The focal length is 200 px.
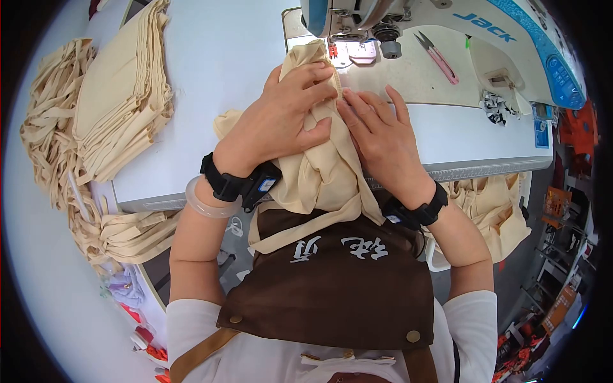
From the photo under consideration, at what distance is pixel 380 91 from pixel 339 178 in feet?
0.459

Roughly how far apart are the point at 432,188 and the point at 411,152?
0.057 m

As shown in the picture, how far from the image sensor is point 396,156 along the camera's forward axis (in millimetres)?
205

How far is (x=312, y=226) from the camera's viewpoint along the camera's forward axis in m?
0.280

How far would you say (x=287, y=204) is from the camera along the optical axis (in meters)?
0.254

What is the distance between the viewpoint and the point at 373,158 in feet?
0.694

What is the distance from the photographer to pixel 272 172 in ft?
0.803

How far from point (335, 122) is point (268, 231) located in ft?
0.999

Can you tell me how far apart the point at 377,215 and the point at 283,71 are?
246 mm

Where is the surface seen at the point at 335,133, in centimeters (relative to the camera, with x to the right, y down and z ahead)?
(3.6, -6.7, 23.1)

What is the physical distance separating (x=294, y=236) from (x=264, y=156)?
0.461 ft

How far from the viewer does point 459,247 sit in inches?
8.65

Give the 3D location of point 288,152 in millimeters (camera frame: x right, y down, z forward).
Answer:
(-18, -40, 214)

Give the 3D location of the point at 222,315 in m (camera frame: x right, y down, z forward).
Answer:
(-0.091, 0.139, 0.168)

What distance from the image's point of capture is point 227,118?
0.748 ft

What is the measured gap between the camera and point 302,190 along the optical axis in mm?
227

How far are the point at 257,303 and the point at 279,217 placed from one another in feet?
0.836

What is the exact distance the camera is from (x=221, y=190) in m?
0.206
